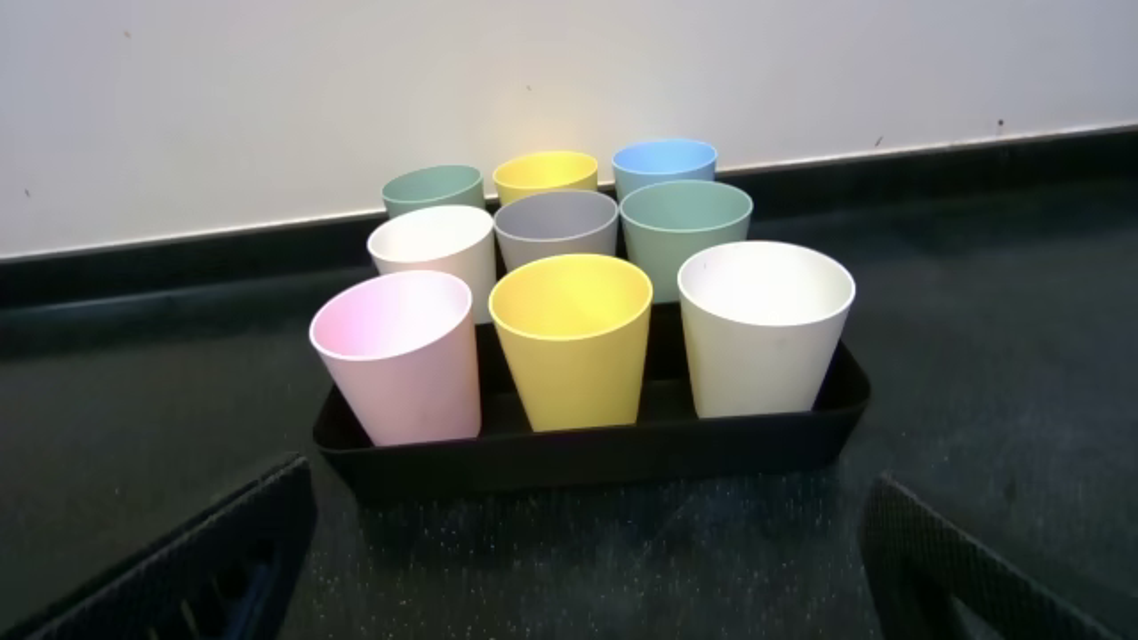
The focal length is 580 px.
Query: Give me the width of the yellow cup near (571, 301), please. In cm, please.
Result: About 6.3 cm.
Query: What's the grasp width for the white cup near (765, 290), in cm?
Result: About 6.5 cm.
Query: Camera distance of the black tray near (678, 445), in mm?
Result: About 268 mm.
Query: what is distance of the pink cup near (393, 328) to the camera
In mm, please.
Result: About 298 mm.
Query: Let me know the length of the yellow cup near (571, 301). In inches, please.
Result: About 3.5 in.
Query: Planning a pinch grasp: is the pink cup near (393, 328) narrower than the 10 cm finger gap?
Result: Yes.
